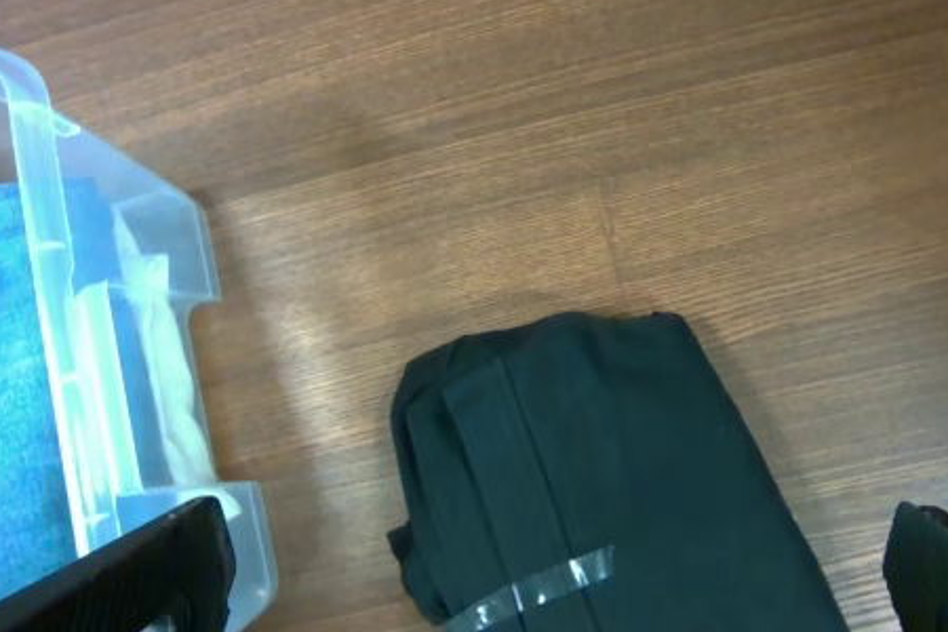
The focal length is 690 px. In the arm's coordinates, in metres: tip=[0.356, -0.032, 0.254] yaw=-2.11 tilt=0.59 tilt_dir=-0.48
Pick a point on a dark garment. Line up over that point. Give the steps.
Dark garment: at (574, 445)
Going straight down, the gripper lands at: (594, 436)
Error right in the image ≈ -0.009 m
Error up in the image ≈ -0.004 m
Image right, in the arm's axes = (cos(yaw), sin(yaw)) = (cos(-2.11), sin(-2.11)) = (-0.513, -0.858)
Image up, in the arm's axes = (-sin(yaw), cos(yaw)) = (0.858, -0.513)
Move = error right × image right + error up × image up = -0.009 × (-0.513, -0.858) + (-0.004) × (0.858, -0.513) = (0.001, 0.010) m
New position = tip + move = (0.356, -0.032) + (0.001, 0.010) = (0.357, -0.022) m
Length of the move = √(0.001² + 0.010²) = 0.010 m
Already lined up (within 0.02 m)? 0.010 < 0.02, so yes
